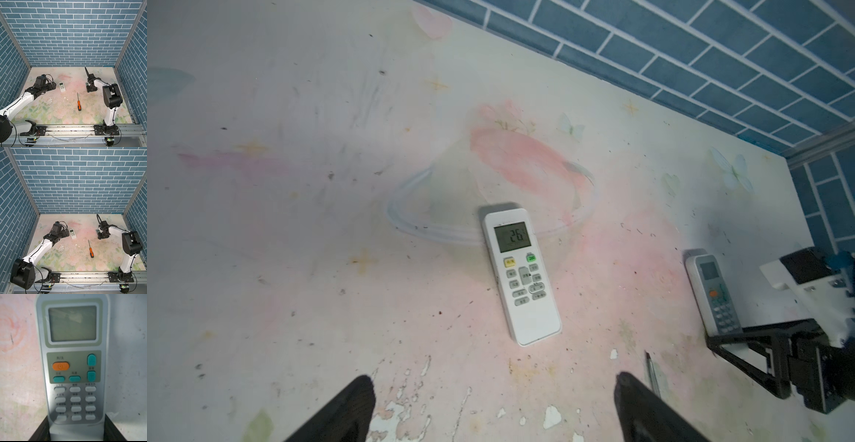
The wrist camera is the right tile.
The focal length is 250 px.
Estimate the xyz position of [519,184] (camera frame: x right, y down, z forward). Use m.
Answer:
(0.034, -0.067, 0.310)

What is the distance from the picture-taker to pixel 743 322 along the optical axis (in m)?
0.379

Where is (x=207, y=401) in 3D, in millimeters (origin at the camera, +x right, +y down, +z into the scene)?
(-202, 106, 175)

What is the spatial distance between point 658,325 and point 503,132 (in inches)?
12.22

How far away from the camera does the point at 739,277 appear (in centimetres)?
40.3

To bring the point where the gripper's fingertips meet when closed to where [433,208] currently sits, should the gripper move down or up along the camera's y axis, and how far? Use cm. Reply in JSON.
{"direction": "up", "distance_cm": 8.3}

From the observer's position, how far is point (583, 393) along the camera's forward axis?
0.266m

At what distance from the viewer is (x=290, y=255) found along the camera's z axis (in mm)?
214

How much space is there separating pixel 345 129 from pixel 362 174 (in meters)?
0.050

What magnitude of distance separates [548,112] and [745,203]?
1.383 feet

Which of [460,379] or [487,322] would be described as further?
[487,322]

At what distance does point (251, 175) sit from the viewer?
220mm

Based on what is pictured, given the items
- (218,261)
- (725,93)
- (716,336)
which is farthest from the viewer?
(725,93)

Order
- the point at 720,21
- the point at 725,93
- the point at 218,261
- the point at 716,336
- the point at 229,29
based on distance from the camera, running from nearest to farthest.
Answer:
the point at 218,261, the point at 229,29, the point at 716,336, the point at 720,21, the point at 725,93

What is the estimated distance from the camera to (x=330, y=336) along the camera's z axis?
20.8 cm

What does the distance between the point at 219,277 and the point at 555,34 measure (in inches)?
19.76

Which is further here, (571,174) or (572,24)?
(572,24)

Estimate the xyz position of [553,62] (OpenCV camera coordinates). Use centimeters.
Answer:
(9.7, -26.3, 38.8)

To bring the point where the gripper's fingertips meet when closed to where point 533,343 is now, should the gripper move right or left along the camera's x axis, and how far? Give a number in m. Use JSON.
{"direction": "right", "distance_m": 0.045}

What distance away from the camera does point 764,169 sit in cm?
52.0

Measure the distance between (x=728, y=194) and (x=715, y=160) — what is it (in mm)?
64

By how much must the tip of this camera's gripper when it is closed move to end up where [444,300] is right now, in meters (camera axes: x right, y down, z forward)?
(-0.046, 0.004, 0.151)

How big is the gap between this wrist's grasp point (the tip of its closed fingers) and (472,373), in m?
0.157

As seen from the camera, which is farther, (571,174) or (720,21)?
(720,21)

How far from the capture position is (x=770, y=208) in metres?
0.488

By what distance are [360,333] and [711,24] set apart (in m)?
0.596

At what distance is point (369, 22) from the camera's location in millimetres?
300
